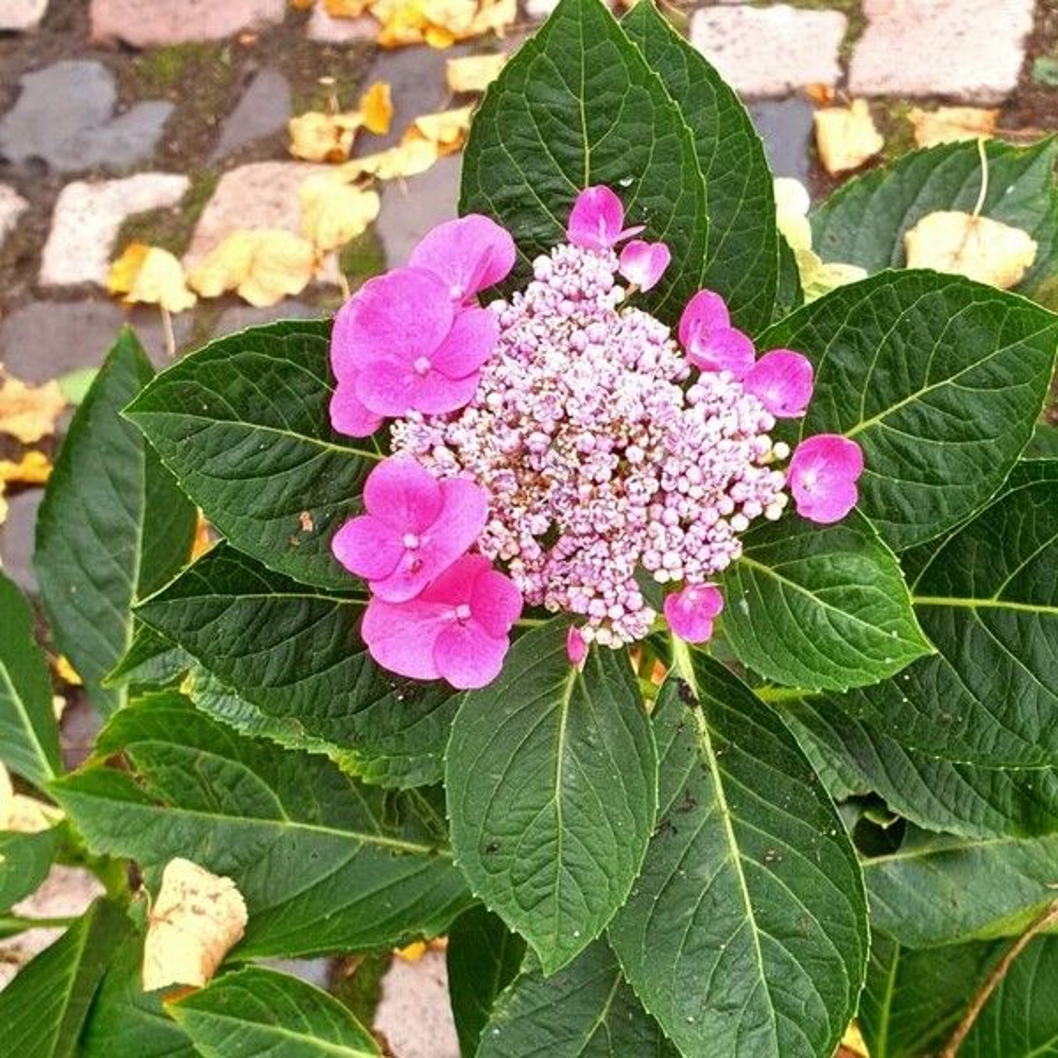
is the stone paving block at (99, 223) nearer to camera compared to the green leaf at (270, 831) Nope
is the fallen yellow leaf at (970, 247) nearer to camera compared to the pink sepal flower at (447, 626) Nope
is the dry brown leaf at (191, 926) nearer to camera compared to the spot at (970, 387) Nope
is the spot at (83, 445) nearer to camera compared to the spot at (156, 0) Yep
